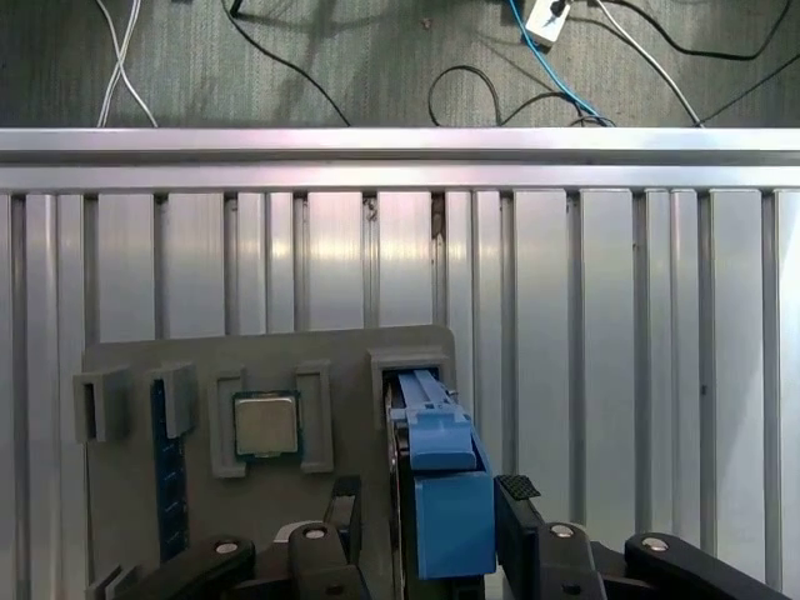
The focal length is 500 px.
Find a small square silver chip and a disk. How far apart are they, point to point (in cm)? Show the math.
Small square silver chip: at (268, 423), depth ≈ 26.3 cm
Disk: at (440, 480), depth ≈ 12.7 cm
Gap across the image ≈ 8.1 cm
Depth gap = 26.3 − 12.7 = 13.6 cm
Straight-line distance = √(gap across the image² + depth gap²) = √(8.1² + 13.6²) = 15.8 cm
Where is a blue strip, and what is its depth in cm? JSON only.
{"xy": [170, 470], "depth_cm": 25.9}
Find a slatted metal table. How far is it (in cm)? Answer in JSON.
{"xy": [600, 375], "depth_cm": 29.2}
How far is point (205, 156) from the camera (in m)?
0.28
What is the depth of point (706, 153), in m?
0.29
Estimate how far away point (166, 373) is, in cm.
25.3
